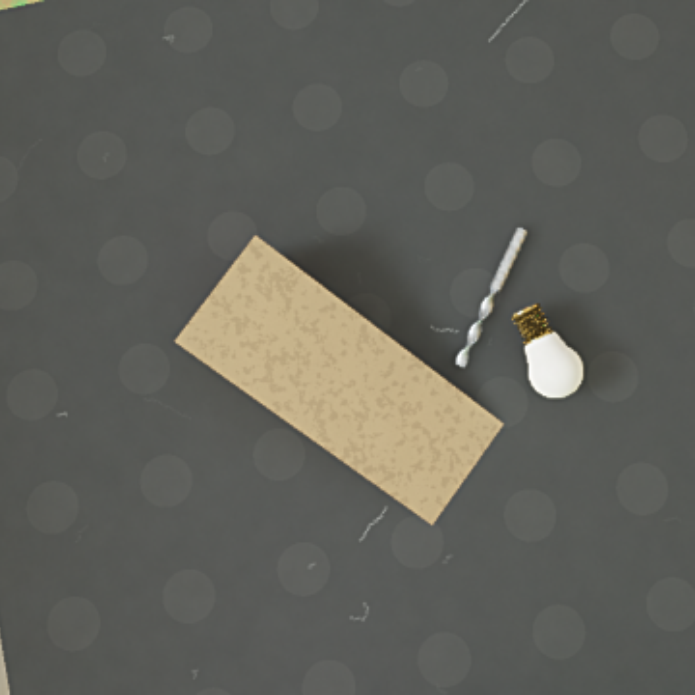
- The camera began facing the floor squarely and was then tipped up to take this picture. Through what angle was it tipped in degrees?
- 8 deg
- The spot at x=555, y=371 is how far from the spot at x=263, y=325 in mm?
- 102 mm
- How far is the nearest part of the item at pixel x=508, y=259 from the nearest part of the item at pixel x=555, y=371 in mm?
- 9 mm
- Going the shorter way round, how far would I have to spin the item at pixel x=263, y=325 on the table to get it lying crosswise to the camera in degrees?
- 36 deg
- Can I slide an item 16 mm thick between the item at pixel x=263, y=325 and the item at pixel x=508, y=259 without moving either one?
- no
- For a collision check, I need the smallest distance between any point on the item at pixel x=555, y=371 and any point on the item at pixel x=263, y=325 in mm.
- 18 mm
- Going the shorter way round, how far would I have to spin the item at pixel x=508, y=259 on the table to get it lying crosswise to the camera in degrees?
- 64 deg
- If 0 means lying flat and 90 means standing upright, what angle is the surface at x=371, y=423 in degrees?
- 16 deg
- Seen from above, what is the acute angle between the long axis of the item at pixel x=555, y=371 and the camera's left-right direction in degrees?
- 65 deg
